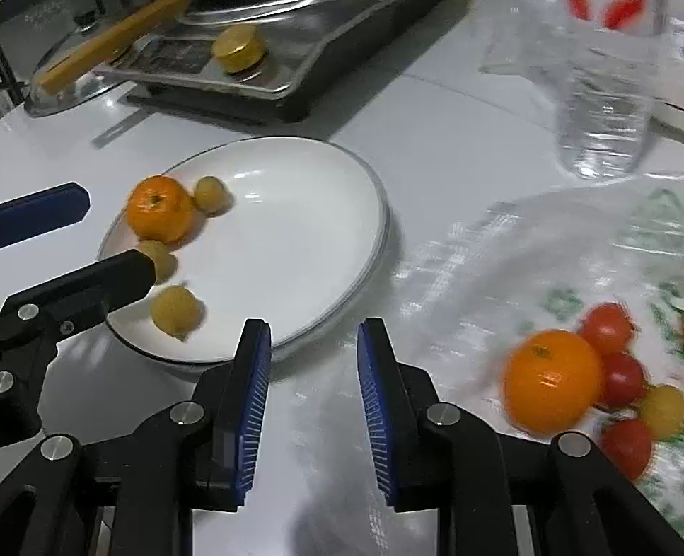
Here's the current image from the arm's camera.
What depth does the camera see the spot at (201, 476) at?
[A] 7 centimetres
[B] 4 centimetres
A

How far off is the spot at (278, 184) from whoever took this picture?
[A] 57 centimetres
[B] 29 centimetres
B

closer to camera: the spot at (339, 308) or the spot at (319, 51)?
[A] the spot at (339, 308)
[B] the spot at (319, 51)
A

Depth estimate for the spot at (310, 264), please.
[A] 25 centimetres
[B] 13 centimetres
A

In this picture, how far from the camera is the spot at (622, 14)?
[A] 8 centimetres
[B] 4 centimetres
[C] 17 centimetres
C

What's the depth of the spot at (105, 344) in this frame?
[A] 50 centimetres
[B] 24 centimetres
B

